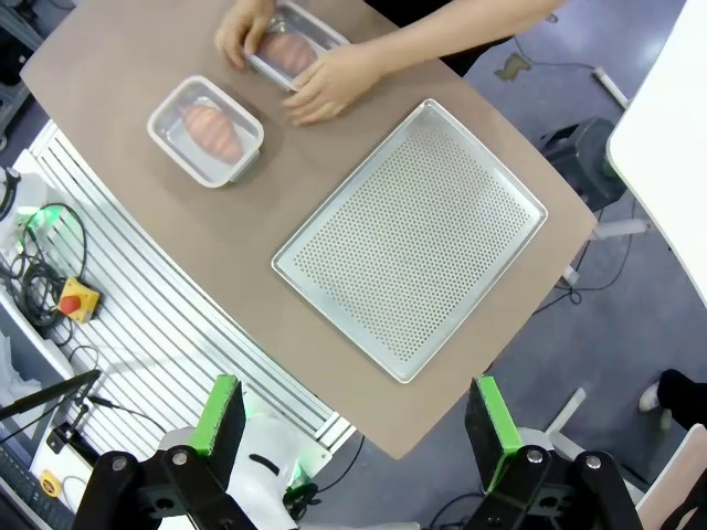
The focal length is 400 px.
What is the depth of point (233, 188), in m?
0.647
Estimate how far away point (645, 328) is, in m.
1.618
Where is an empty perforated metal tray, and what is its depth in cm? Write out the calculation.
Pixel: (411, 234)
Endpoints: (347, 179), (481, 300)
Size in pixels = √((481 - 347)² + (300 - 179)²) = 181 px
True size ≈ 30.9 cm
Depth = focal length × true size / size in pixels = 400 × 30.9 / 181 = 68.3 cm
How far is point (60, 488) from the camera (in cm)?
71.2
